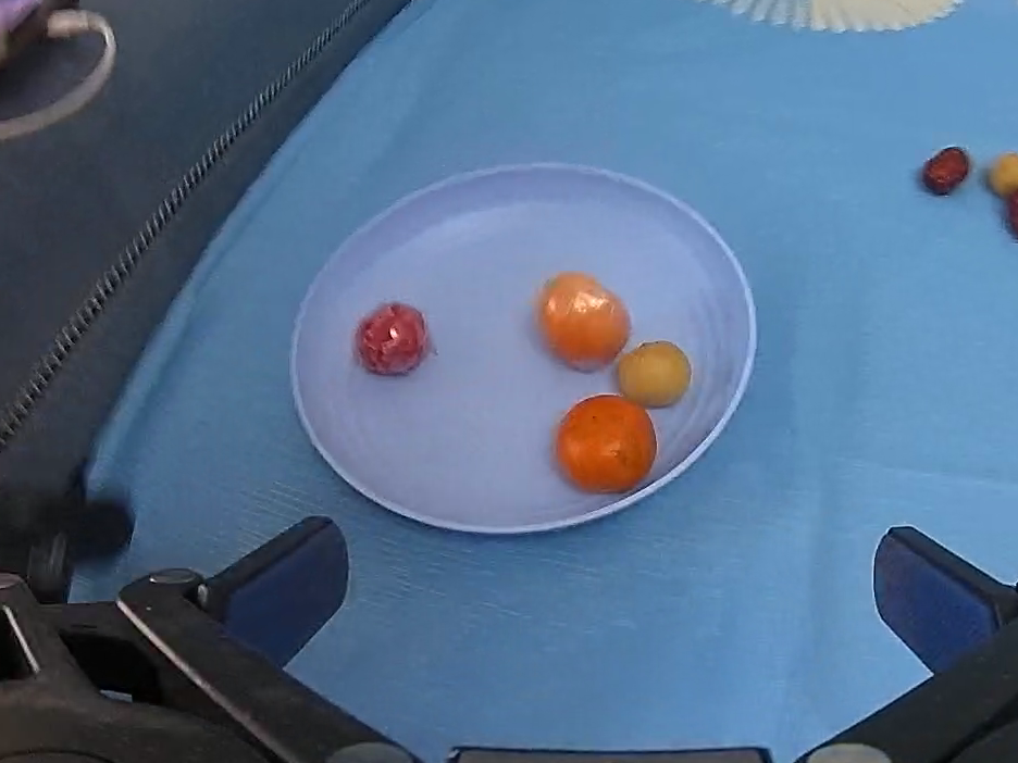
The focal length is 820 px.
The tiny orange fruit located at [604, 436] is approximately 4 centimetres in width.
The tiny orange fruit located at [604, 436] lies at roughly 30 centimetres from the camera.
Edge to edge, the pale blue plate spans 20 centimetres.
